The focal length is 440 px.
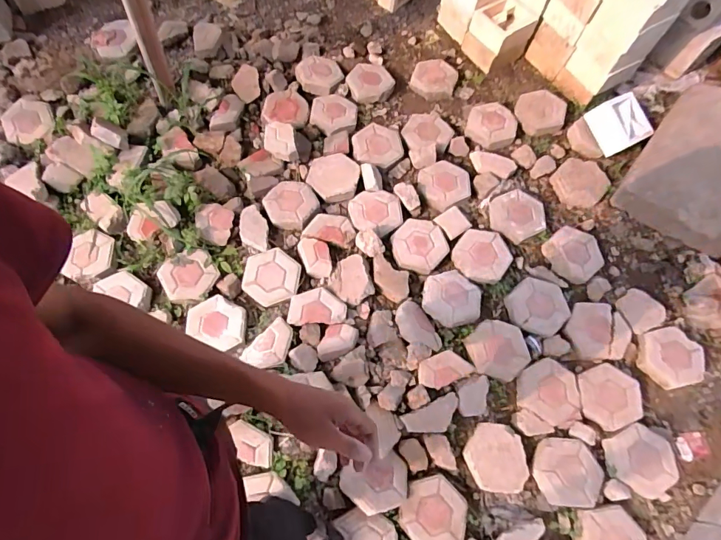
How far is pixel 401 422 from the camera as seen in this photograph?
4.742 ft

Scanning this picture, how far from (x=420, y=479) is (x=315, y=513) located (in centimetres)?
34.5

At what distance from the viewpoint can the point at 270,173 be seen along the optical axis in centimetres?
175.6

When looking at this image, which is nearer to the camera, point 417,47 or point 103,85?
point 103,85

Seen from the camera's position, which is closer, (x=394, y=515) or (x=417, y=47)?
(x=394, y=515)

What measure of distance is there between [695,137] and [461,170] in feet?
2.916

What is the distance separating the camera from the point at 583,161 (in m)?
1.948

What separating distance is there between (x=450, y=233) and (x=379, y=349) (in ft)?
1.780

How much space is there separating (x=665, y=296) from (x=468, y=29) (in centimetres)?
143.8

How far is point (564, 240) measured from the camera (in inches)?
70.20

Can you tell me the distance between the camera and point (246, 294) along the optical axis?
1.550 metres

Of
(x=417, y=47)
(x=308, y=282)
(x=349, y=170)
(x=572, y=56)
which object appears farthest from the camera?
(x=417, y=47)

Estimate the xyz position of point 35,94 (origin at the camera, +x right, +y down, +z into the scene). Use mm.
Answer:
(-1356, -733, 1700)

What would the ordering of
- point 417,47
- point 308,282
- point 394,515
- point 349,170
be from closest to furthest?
point 394,515 < point 308,282 < point 349,170 < point 417,47

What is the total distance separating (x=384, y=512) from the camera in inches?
52.71

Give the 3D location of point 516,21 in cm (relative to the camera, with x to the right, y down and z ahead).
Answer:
(71.1, -114.8, 210.6)

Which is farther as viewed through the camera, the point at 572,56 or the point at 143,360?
the point at 572,56

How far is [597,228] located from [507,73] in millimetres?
920

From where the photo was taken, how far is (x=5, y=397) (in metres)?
0.193

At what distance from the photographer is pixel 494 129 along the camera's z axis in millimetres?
1966

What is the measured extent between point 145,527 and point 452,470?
131.6cm

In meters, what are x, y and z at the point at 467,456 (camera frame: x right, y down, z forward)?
(0.340, 0.605, 1.464)

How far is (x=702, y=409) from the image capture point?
1.649 meters
